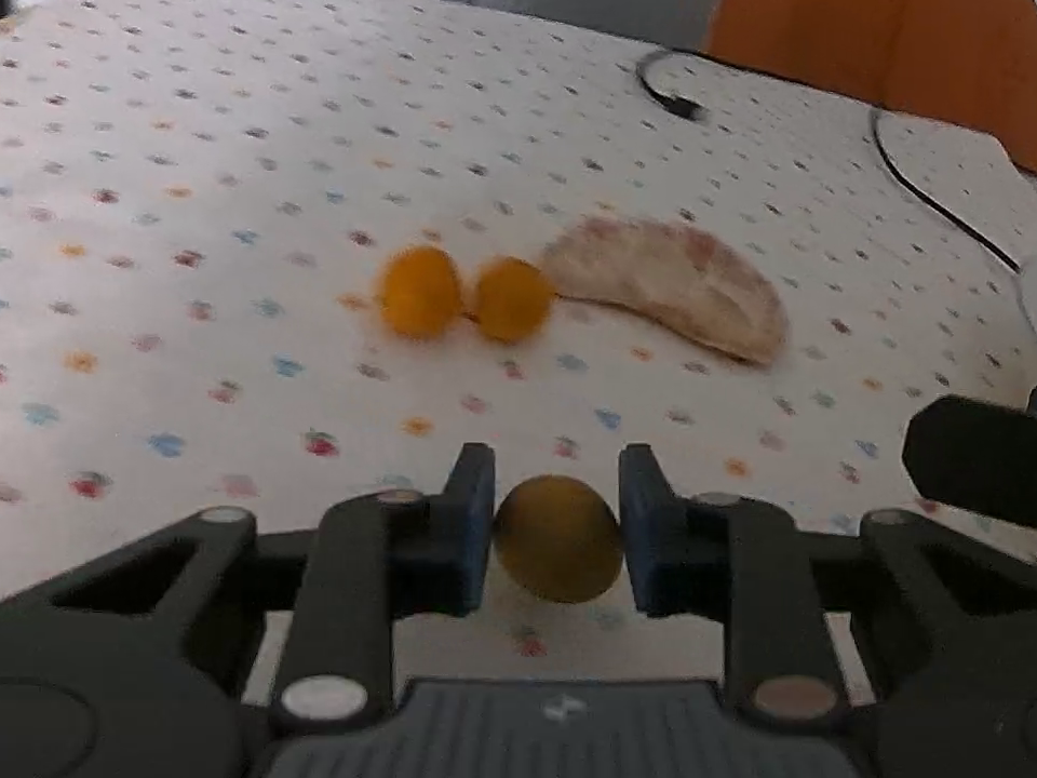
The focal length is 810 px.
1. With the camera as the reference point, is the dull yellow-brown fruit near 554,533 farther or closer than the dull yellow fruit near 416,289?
closer
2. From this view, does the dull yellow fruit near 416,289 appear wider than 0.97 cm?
yes
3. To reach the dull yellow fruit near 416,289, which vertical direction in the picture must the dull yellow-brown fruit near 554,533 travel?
up
